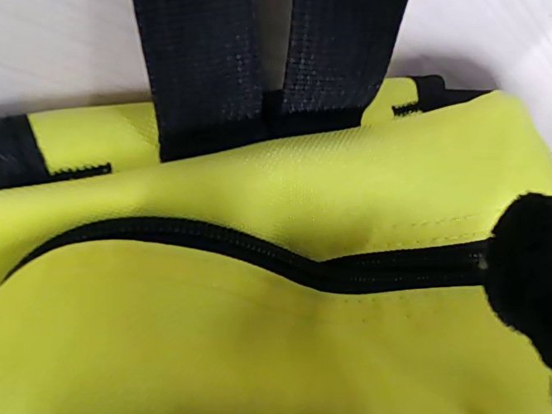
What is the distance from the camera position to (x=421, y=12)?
0.129m

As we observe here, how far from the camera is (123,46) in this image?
0.105 metres

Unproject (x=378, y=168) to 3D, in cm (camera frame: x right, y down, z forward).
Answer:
(2.6, -1.0, 11.4)

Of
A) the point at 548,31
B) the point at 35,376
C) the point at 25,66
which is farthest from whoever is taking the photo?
the point at 548,31

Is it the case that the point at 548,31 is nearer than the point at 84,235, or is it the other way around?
the point at 84,235

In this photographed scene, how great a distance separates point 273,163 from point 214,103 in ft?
0.063

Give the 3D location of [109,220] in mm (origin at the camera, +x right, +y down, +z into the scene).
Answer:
(-34, 3, 95)

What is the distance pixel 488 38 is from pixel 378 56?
0.064 meters

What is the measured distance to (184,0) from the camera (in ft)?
0.301

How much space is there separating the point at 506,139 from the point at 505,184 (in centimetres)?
1.4

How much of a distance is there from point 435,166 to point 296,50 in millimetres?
49

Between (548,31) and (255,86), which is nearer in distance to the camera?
(255,86)

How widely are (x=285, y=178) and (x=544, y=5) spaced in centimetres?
11.1

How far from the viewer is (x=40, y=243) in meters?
0.096

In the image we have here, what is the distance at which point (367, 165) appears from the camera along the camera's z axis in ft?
0.369

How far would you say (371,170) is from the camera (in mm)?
113

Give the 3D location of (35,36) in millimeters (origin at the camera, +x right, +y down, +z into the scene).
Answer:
(-49, -34, 96)

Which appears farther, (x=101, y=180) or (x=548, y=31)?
(x=548, y=31)

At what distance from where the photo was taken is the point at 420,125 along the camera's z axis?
0.122 m

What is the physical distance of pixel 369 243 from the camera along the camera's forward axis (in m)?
0.116

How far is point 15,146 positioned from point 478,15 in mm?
132

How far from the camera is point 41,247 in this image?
0.092 metres

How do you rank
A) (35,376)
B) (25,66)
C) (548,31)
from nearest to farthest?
(35,376)
(25,66)
(548,31)
